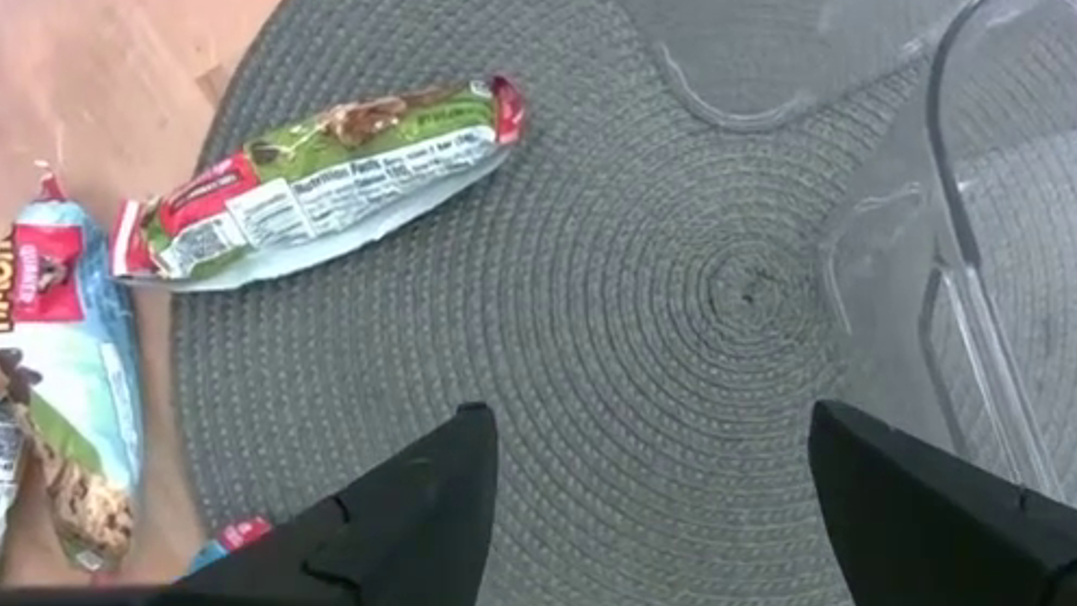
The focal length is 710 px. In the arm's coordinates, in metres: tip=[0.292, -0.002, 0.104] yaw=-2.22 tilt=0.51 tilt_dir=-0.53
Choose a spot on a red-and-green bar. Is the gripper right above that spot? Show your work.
Red-and-green bar: at (328, 172)
Going straight down, the gripper lands at: (663, 434)
Error right in the image ~ -0.101 m
Error up in the image ~ 0.079 m
Image right, in the arm's axes = (cos(yaw), sin(yaw)) = (cos(-2.22), sin(-2.22)) = (-0.605, -0.797)
Image up, in the arm's axes = (-sin(yaw), cos(yaw)) = (0.797, -0.605)
Move = error right * image right + error up * image up = -0.101 * (-0.605, -0.797) + 0.079 * (0.797, -0.605) = (0.124, 0.033) m
New position = tip + move = (0.292, -0.002) + (0.124, 0.033) = (0.416, 0.031) m
Distance to move = sqrt(0.124**2 + 0.033**2) = 0.128 m
Lined up (within 0.02 m)? 0.128 >= 0.02, so no
